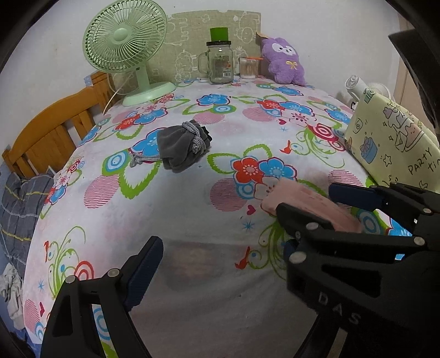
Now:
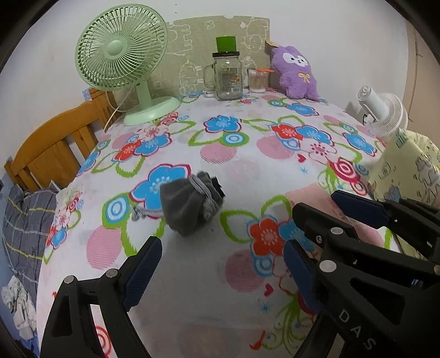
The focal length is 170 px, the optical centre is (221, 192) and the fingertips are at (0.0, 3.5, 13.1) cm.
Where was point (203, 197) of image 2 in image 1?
[193, 135]
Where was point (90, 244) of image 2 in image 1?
[88, 192]
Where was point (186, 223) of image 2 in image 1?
[177, 154]
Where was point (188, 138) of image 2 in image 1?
[182, 109]
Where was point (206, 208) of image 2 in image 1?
[195, 143]
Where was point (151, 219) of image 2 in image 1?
[147, 163]
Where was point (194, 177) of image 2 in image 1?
[186, 122]
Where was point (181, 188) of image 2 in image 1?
[175, 130]
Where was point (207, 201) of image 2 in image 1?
[196, 138]
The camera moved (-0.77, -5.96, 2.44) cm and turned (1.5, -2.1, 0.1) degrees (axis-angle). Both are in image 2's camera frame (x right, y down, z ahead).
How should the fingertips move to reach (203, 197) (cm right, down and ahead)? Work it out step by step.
Match in image 1: (193, 135)
Lens distortion: small
Corrected for the turn = (193, 135) rotated by (-1.5, 2.1, -0.1) degrees = (199, 140)
Shift in y = 140 − 197 = -57 px
Pixels from centre = 140 − 192 = -52 px
Depth = (focal length × move down − pixels from centre × move ahead) ÷ shift = (170 × (-5.96) − (-52) × 2.44) ÷ (-57) = (-1013.2 − (-126.88)) ÷ (-57) = -886.32 ÷ (-57) = 15.5 cm
Right of the camera = (x − centre x) × depth ÷ focal length = (203 − 221) × 15.5 ÷ 170 = -1.6 cm
Down from the camera = (y − centre y) × depth ÷ focal length = (197 − 192) × 15.5 ÷ 170 = 0.5 cm
From the fingertips = (right, down, depth) − fingertips = (-1.6, 0.5, 15.5) − (0.0, 3.5, 13.1) = (-1.6, -3.0, 2.4) cm
If I closed now, would that point be between the fingertips? no
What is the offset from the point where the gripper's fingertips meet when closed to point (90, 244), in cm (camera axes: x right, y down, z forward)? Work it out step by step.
Match in image 1: (88, 192)
Lens distortion: too large to triangulate
Depth by eye ≈ 15.2 cm
Right of the camera ≈ -15.9 cm
Down from the camera ≈ 6.2 cm
From the fingertips = (right, down, depth) − fingertips = (-15.9, 6.2, 15.2) − (0.0, 3.5, 13.1) = (-15.9, 2.7, 2.1) cm
If I closed now, would that point be between the fingertips? no
